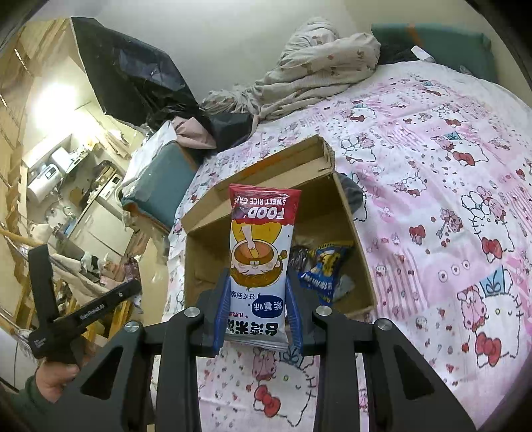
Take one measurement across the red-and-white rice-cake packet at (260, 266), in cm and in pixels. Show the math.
Real size ≈ 3.0 cm
Edges: (229, 264), (286, 269)
Apparent size = sqrt((286 - 229)^2 + (269 - 264)^2) = 57 px
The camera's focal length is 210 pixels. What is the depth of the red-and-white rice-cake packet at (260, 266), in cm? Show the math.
Depth = focal length * real size / apparent size = 210 * 3.0 / 57 = 11.1 cm
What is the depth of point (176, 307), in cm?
45.9
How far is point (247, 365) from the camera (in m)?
0.281
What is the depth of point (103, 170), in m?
2.322
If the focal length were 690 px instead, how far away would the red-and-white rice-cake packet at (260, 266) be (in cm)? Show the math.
Depth = focal length * real size / apparent size = 690 * 3.0 / 57 = 36.3 cm
